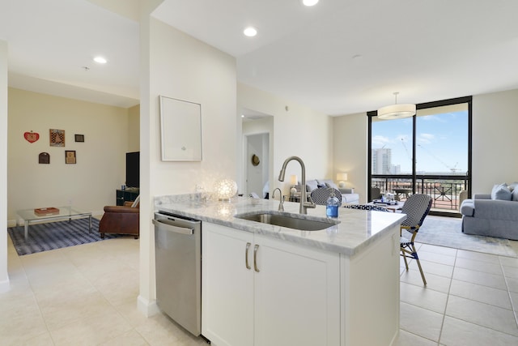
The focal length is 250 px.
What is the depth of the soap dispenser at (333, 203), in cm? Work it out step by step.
Edge pixels: (333, 189), (331, 217)
Real size ≈ 18.9 cm
Size in the image = √((333 − 331)² + (217 − 189)²) = 28 px
Depth = focal length × real size / size in the image = 250 × 18.9 / 28 = 168.8 cm
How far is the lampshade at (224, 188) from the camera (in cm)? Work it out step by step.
Edge pixels: (214, 190), (237, 190)
Real size ≈ 22.3 cm
Size in the image = 237 − 214 = 23 px
Depth = focal length × real size / size in the image = 250 × 22.3 / 23 = 242.4 cm
